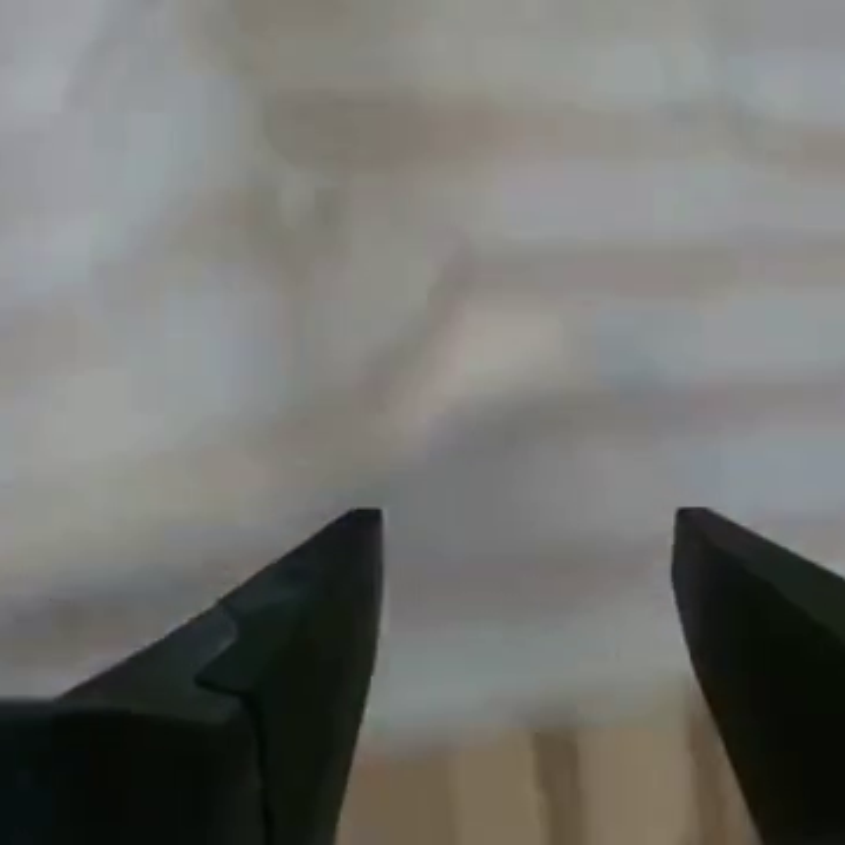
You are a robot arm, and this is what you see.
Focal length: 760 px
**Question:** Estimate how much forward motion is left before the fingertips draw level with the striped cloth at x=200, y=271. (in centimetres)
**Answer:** 5.6 centimetres

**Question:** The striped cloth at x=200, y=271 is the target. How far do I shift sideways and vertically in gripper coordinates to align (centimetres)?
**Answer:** left by 6.3 centimetres, up by 3.1 centimetres

